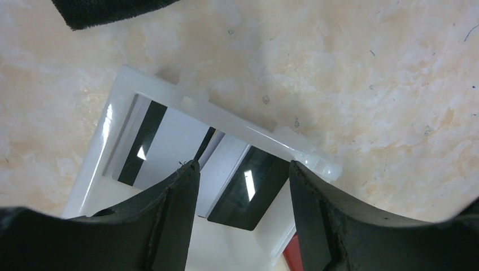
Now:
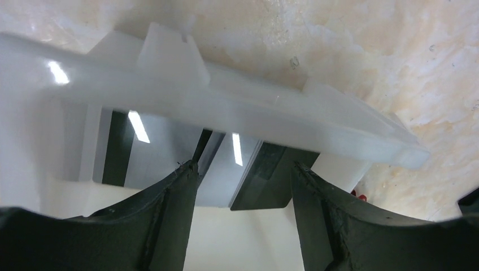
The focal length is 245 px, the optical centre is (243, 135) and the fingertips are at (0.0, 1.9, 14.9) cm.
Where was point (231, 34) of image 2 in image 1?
[220, 81]
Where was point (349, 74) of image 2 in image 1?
[310, 106]
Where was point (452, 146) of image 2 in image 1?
[418, 167]
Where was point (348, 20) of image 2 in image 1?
[301, 70]
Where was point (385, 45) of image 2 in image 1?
[333, 86]
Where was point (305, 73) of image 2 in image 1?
[275, 106]
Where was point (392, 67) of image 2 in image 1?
[343, 101]
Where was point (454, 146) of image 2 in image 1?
[420, 167]
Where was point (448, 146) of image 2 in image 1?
[413, 167]
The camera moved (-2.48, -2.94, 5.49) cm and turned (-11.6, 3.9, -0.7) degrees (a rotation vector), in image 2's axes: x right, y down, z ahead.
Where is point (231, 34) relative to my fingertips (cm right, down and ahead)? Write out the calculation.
Match in image 1: (220, 81)
Lens distortion: small
Corrected for the turn = (220, 81) rotated by (11.6, -3.9, 0.7) degrees = (202, 25)
Parallax in x = 202 - 231 = -29 px
Pixels from centre = 202 - 243 = -41 px
Depth = (focal length * move right - pixels from centre * move ahead) / parallax = (245 * (-2.48) - (-41) * 5.49) / (-29) = (-607.6 - (-225.09)) / (-29) = -382.51 / (-29) = 13.2 cm
Right of the camera = (x - centre x) * depth / focal length = (231 - 243) * 13.2 / 245 = -0.6 cm
Down from the camera = (y - centre y) * depth / focal length = (34 - 135) * 13.2 / 245 = -5.4 cm
Offset = (right, down, depth) - fingertips = (-0.6, -5.4, 13.2) - (0.0, 1.9, 14.9) = (-0.6, -7.3, -1.7) cm
Would the fingertips close on that exact spot? no
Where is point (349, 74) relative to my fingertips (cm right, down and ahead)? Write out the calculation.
Match in image 1: (310, 106)
Lens distortion: small
Corrected for the turn = (310, 106) rotated by (11.6, -3.9, 0.7) degrees = (296, 55)
Parallax in x = 296 - 349 = -53 px
Pixels from centre = 296 - 243 = 53 px
Depth = (focal length * move right - pixels from centre * move ahead) / parallax = (245 * (-2.48) - 53 * 5.49) / (-53) = (-607.6 - 290.97) / (-53) = -898.57 / (-53) = 17.0 cm
Right of the camera = (x - centre x) * depth / focal length = (349 - 243) * 17.0 / 245 = 7.4 cm
Down from the camera = (y - centre y) * depth / focal length = (74 - 135) * 17.0 / 245 = -4.2 cm
Offset = (right, down, depth) - fingertips = (7.4, -4.2, 17.0) - (0.0, 1.9, 14.9) = (7.4, -6.1, 2.1) cm
Would the fingertips close on that exact spot? no
